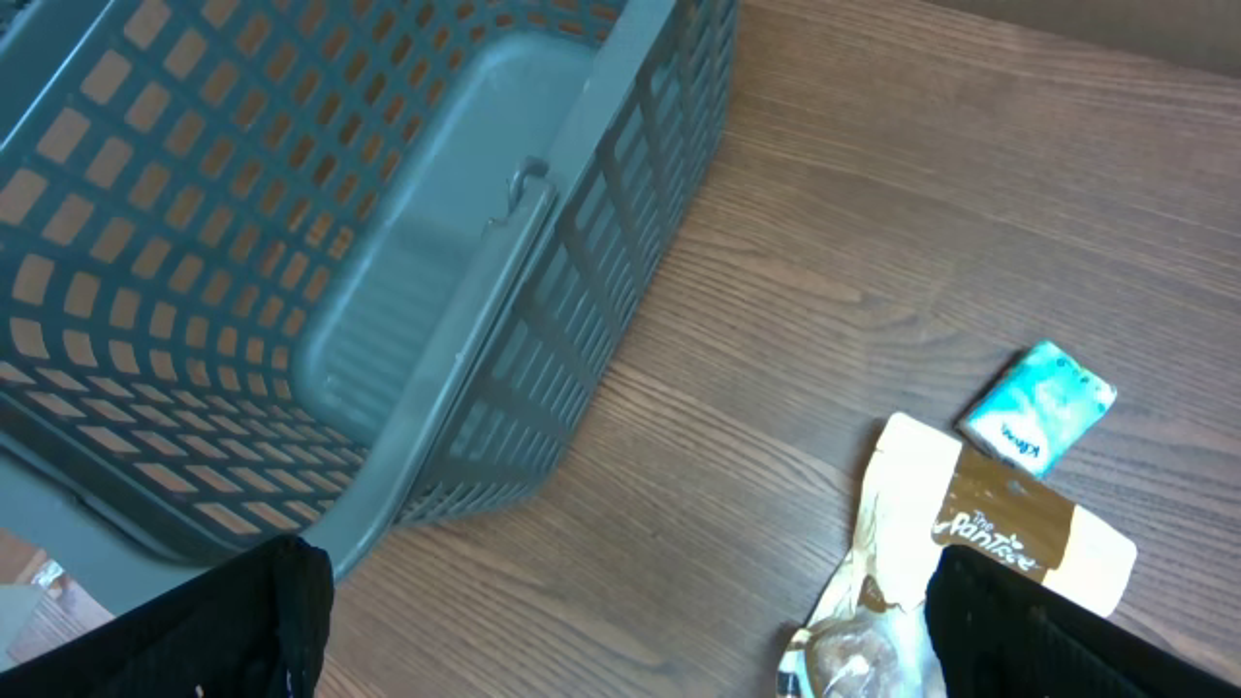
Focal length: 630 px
**Work out how long the small teal pack is. [cm]**
7.5cm

**For the grey basket and the small teal pack, which is farther from the camera?**
the grey basket

